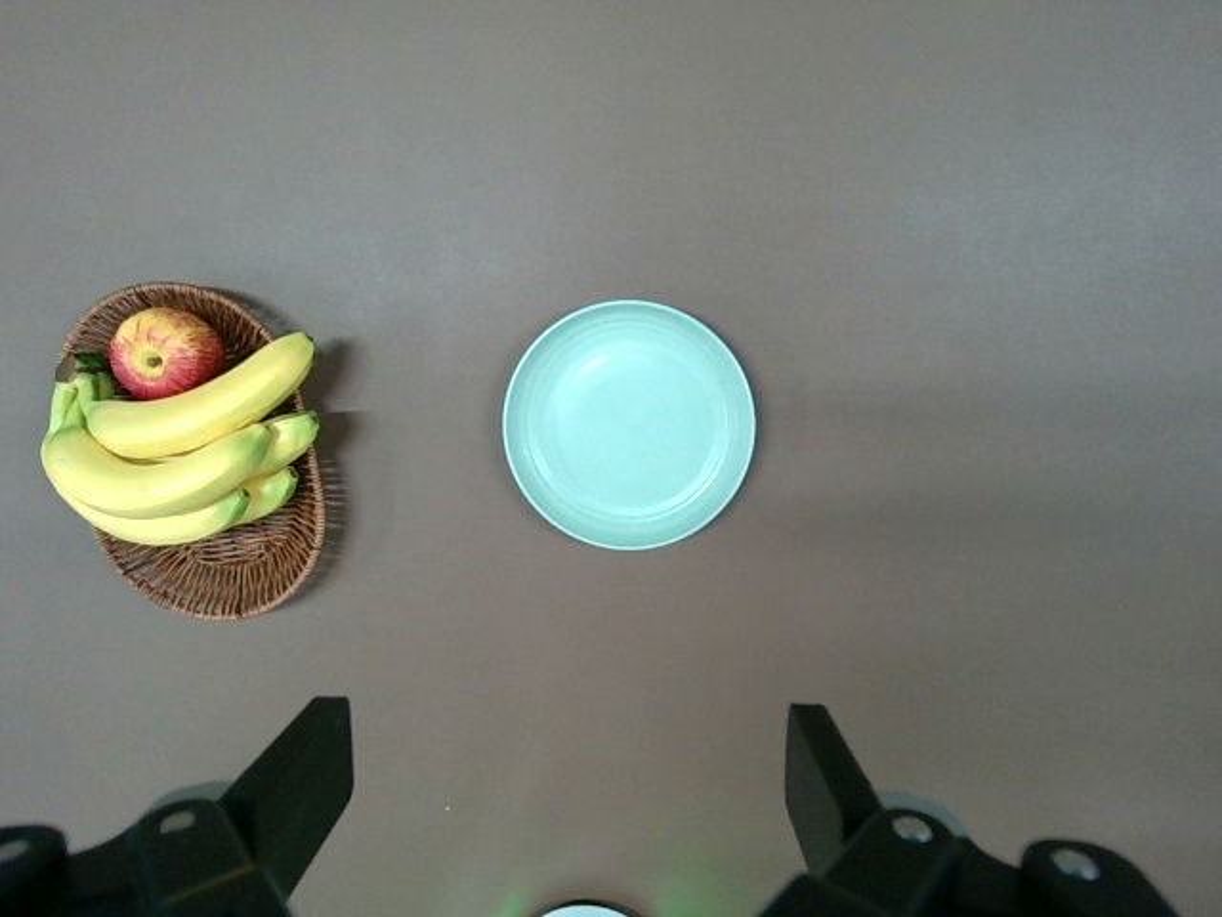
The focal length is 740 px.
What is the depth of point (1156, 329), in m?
0.575
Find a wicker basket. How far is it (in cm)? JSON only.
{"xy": [218, 562], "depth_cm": 63.7}
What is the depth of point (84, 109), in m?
0.577
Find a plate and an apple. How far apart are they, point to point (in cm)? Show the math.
Plate: at (631, 425), depth ≈ 60.3 cm
Apple: at (163, 350), depth ≈ 53.8 cm
Difference across the image ≈ 34.8 cm
Depth difference = 60.3 - 53.8 = 6.5 cm
Straight-line distance = √(difference across the image² + depth difference²) = √(34.8² + 6.5²) = 35.4 cm
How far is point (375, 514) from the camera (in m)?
0.631
